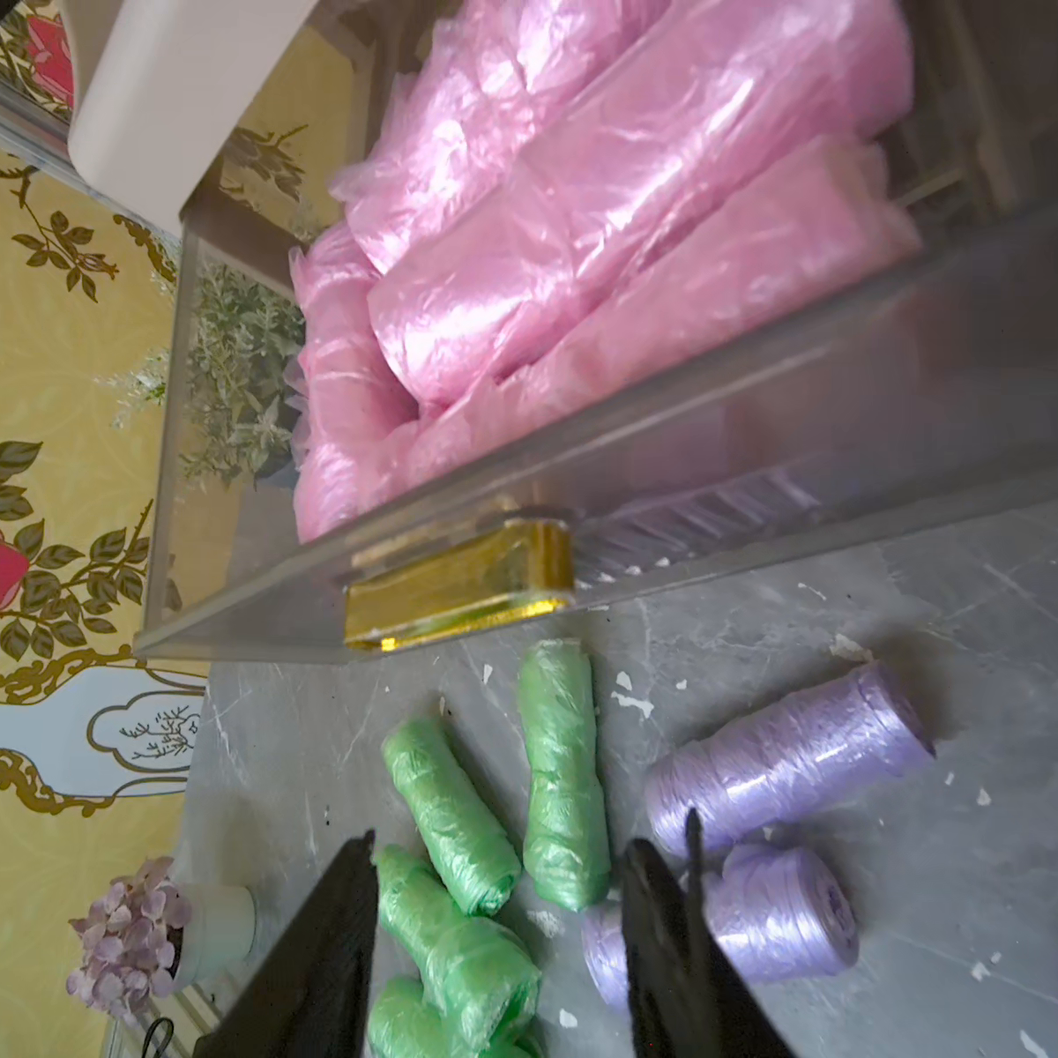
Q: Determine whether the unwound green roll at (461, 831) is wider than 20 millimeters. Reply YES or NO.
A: YES.
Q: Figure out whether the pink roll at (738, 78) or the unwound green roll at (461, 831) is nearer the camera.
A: The pink roll.
